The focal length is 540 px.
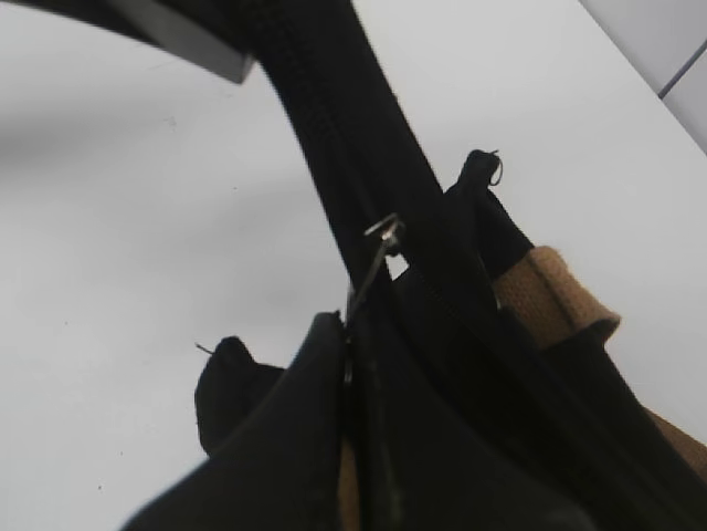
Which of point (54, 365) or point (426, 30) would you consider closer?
point (54, 365)

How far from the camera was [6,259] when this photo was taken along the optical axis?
0.35 meters

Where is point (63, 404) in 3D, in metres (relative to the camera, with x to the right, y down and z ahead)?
(-0.166, 0.090, 0.311)

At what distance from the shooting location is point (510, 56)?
1.468 feet

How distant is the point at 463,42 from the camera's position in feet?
1.48

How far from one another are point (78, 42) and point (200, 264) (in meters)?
0.22

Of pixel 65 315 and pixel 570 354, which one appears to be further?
pixel 65 315

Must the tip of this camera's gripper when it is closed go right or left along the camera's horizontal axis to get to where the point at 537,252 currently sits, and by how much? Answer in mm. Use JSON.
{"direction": "right", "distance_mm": 48}

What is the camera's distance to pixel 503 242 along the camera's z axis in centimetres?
14.8

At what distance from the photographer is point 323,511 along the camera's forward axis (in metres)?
0.06

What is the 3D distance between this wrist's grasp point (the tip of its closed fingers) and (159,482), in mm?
229

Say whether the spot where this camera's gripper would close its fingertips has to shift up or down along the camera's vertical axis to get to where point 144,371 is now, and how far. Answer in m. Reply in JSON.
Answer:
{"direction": "down", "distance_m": 0.049}

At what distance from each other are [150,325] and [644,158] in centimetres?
36.9

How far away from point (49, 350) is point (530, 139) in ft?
1.17

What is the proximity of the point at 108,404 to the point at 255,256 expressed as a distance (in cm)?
12.1

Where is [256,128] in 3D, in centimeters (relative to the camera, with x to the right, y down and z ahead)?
(-7.3, -8.6, 40.1)

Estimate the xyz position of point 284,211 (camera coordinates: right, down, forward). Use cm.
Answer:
(-4.9, -2.3, 37.3)

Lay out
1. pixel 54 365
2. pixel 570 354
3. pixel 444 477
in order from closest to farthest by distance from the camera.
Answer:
pixel 444 477, pixel 570 354, pixel 54 365

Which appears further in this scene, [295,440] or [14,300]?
[14,300]

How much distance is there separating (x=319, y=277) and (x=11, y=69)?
11.30 inches

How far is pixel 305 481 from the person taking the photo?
6.3 centimetres

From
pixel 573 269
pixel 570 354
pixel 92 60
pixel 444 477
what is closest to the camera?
pixel 444 477

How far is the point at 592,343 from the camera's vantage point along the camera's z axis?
0.14 m

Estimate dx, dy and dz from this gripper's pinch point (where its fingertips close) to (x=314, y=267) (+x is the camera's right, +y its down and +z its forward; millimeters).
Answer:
(-26, -11, 235)

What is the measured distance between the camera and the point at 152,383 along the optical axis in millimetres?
319

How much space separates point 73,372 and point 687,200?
42.6cm

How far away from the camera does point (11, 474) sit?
0.966ft
